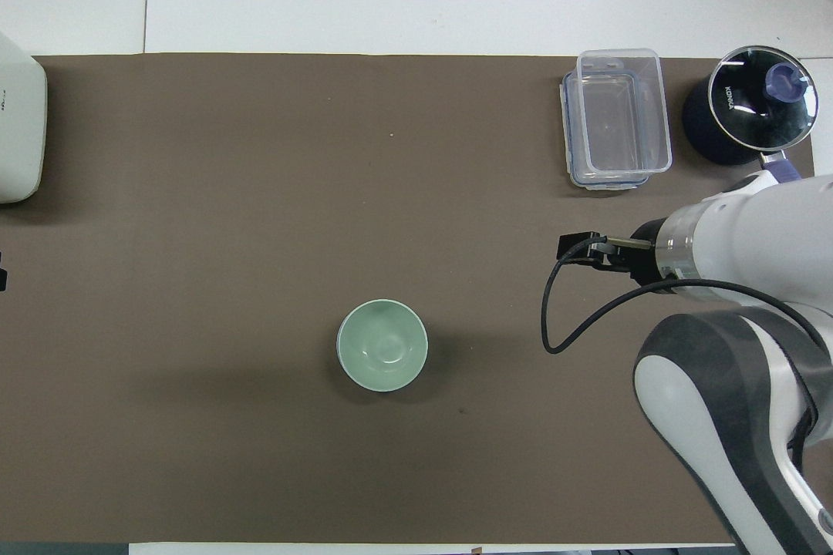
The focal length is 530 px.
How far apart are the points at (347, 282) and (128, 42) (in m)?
0.564
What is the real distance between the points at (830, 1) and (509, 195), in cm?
66.3
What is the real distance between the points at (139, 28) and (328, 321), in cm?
60.1
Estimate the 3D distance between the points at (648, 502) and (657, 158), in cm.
54.9
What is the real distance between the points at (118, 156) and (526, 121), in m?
0.685
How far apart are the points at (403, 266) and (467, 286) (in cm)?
10.9
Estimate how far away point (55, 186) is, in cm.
87.7
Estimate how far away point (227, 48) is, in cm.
89.9
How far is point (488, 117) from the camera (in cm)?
88.9
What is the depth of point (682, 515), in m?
0.815
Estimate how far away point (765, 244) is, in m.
0.365
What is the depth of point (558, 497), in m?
0.819
